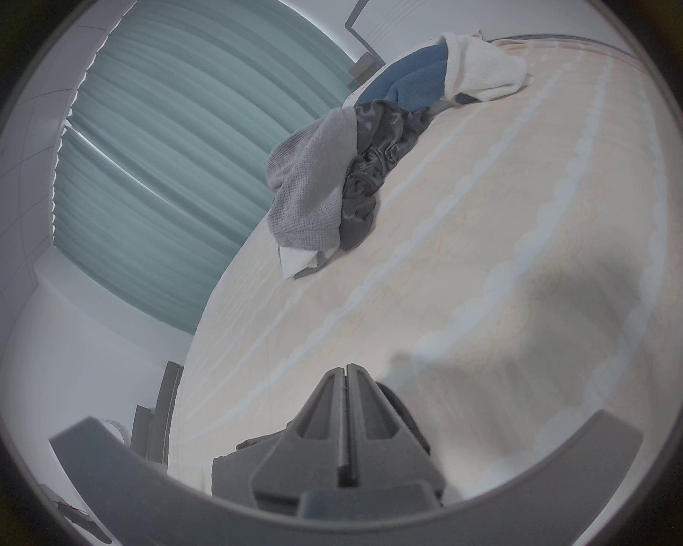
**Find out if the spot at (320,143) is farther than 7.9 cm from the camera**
yes

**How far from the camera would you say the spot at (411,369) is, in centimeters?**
~9.7 cm

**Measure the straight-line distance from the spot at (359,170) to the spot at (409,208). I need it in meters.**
~0.092 m

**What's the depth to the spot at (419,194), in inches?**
~6.6 in

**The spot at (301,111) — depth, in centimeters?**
~102.3 cm

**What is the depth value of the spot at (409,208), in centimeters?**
~16.9 cm

